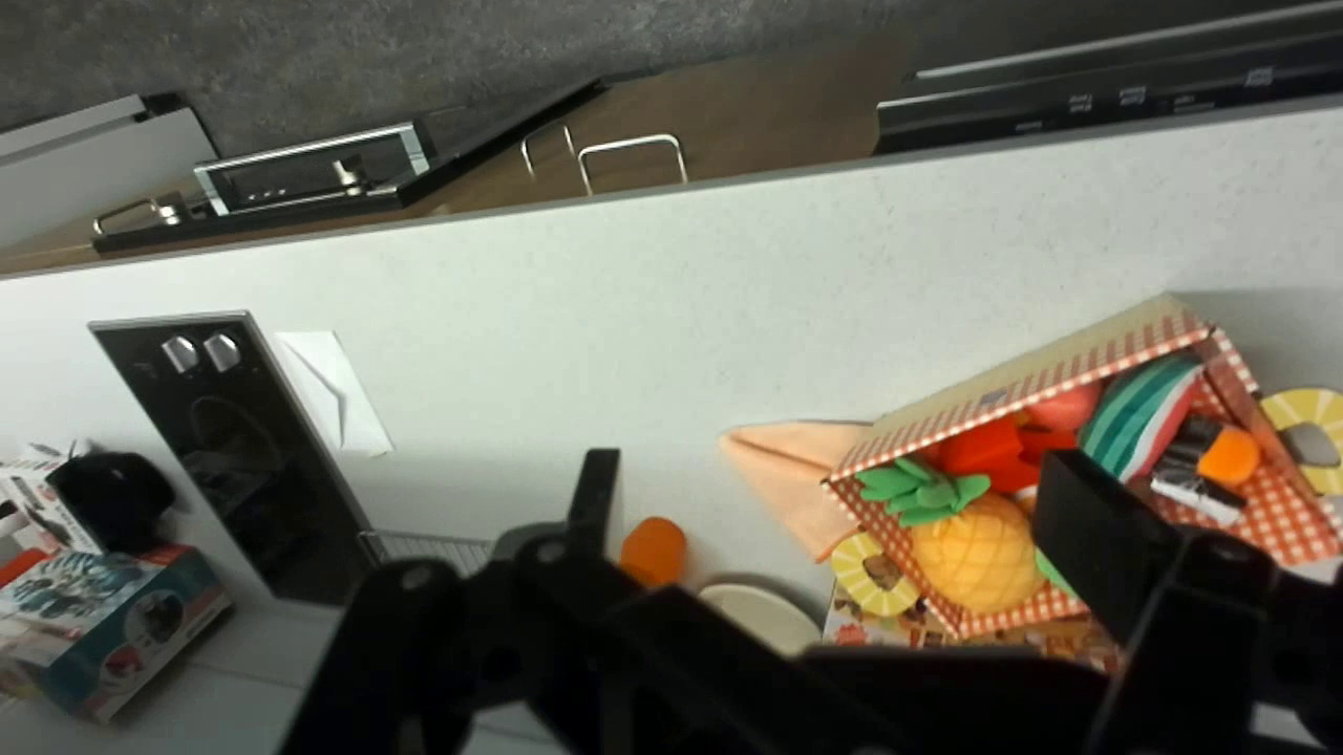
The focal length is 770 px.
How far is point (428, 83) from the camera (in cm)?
166.3
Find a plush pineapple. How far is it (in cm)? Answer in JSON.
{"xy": [976, 549], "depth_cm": 55.2}
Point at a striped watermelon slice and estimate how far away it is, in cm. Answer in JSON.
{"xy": [1144, 415], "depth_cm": 49.0}
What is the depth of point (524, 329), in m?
0.735
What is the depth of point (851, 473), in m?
0.545
